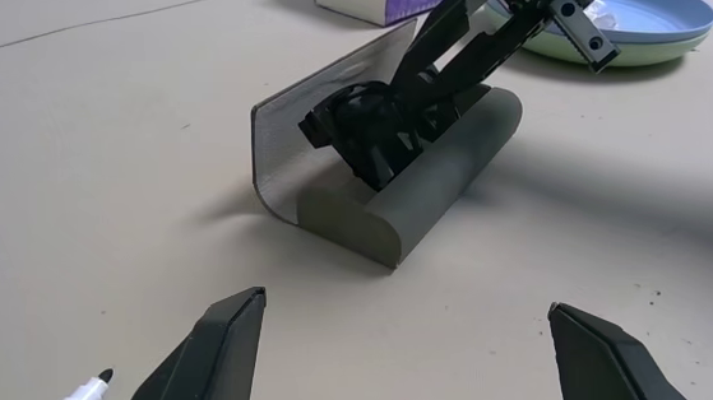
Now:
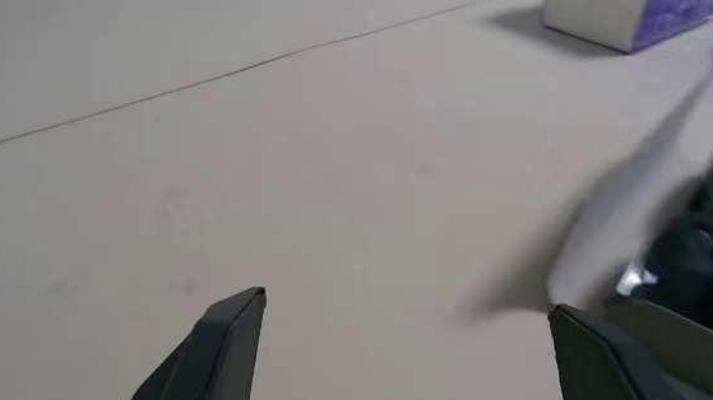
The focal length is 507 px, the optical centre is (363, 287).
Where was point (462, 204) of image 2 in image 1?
[217, 148]
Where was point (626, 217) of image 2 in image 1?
hidden
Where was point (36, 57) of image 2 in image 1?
out of view
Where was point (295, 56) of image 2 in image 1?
[71, 32]
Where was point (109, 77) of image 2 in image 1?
out of view
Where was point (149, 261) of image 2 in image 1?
out of view
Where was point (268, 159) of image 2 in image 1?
[30, 122]
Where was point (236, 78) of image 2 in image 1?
[2, 52]
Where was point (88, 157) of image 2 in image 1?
out of view
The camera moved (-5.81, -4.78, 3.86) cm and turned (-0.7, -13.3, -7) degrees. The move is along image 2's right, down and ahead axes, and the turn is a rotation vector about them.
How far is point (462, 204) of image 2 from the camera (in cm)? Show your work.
Match in image 1: (217, 148)
Lens distortion: small
Corrected for the turn = (217, 148) rotated by (0.7, 13.3, 7) degrees = (356, 137)
Disparity in x = 356 - 462 = -106 px
Pixels from centre = 356 - 363 = -7 px
Depth = (focal length * move right - pixels from centre * move ahead) / disparity = (507 * (-5.81) - (-7) * 3.86) / (-106) = (-2945.67 - (-27.02)) / (-106) = -2918.65 / (-106) = 27.5 cm
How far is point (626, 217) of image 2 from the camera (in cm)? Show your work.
Match in image 1: hidden, so can't triangulate
Depth ~ 26.2 cm
